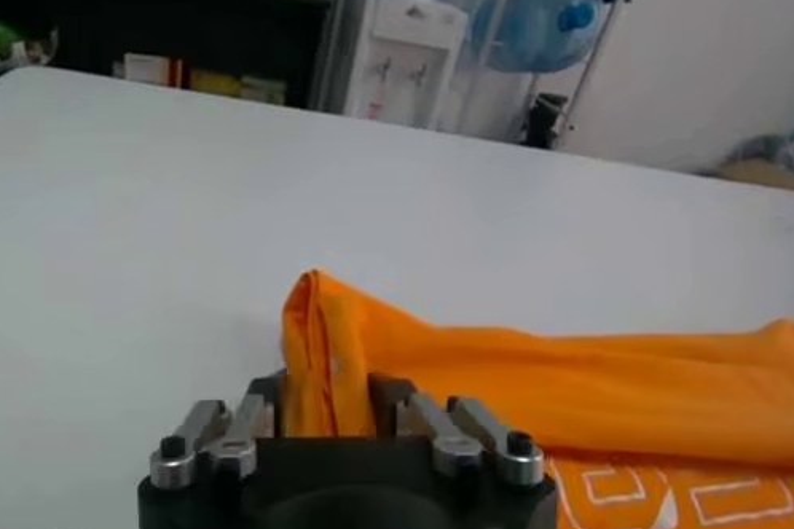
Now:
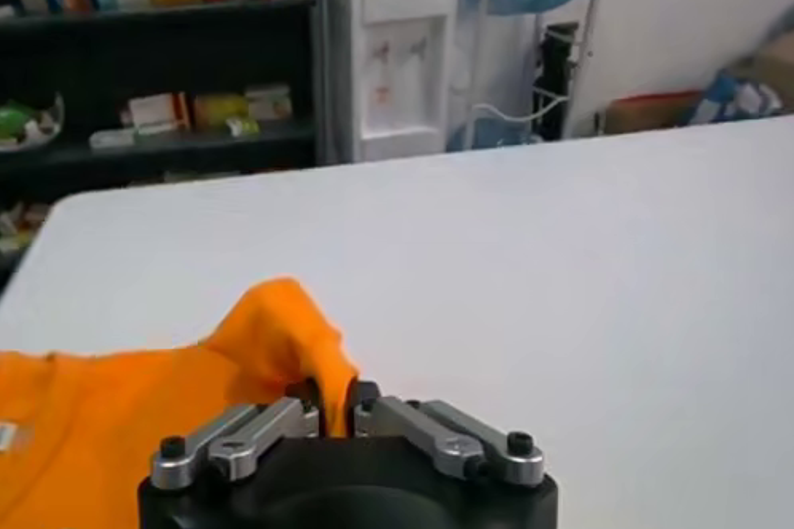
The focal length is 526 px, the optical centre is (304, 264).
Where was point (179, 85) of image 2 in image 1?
[178, 52]
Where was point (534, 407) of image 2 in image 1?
[454, 310]
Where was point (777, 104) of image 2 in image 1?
hidden
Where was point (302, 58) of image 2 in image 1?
[305, 59]
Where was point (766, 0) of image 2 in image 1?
[731, 126]
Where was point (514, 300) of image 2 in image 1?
[456, 235]
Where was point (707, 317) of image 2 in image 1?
[636, 288]
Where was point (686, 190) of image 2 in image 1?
[638, 204]
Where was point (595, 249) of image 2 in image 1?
[544, 220]
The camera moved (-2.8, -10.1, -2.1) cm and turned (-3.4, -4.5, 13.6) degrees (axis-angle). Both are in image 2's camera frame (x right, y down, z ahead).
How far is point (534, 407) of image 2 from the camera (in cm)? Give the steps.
Match in image 1: (454, 310)
Lens distortion: small
Corrected for the turn = (454, 310) rotated by (3.4, 4.5, -13.6) degrees = (502, 237)
Parallax in y = 237 - 407 = -170 px
Pixels from centre = 237 - 264 = -27 px
Depth = (focal length · move down - pixels from centre · move ahead) / parallax = (526 · (-10.1) - (-27) · (-2.1)) / (-170) = (-5312.6 - 56.7) / (-170) = -5369.3 / (-170) = 31.6 cm
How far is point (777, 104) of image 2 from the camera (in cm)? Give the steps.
Match in image 1: hidden, so can't triangulate
Estimated depth ≈ 179.7 cm
